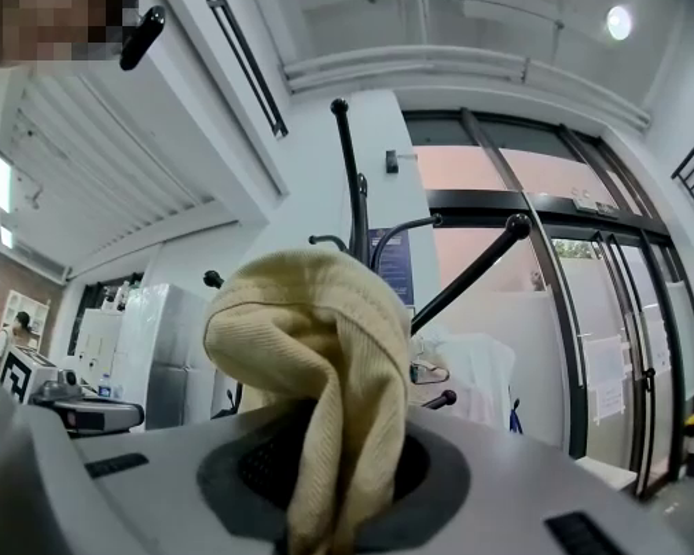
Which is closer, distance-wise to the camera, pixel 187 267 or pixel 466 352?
pixel 466 352

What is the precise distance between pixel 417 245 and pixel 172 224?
207.1 cm

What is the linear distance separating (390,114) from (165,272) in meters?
2.51

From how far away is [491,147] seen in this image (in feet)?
5.81

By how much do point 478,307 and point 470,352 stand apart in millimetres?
649

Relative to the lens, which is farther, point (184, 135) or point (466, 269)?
point (184, 135)

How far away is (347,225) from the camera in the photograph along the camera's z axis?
1.22m

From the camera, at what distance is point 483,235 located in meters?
1.41

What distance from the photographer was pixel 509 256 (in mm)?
1301

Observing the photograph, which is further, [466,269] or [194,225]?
[194,225]

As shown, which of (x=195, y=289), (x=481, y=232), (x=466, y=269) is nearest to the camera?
(x=466, y=269)

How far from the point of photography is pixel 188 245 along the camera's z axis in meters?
1.48

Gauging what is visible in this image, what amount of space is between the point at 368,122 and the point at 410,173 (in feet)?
2.95

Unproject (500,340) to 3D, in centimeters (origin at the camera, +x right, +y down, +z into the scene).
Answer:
(93.9, 36.6, 106.5)

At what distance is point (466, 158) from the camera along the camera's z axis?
5.993 feet

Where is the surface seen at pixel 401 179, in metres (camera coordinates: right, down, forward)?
(0.366, -0.657, 1.305)

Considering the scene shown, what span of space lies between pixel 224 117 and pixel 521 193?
2159 millimetres

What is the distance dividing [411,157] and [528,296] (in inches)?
49.87

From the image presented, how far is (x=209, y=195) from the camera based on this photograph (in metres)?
1.48

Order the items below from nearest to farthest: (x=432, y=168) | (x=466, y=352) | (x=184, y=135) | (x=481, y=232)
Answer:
(x=466, y=352), (x=184, y=135), (x=481, y=232), (x=432, y=168)

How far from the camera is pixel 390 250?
107.1 centimetres

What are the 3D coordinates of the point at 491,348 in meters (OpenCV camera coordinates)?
(0.543, 0.257, 0.663)

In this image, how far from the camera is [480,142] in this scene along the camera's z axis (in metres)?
1.93
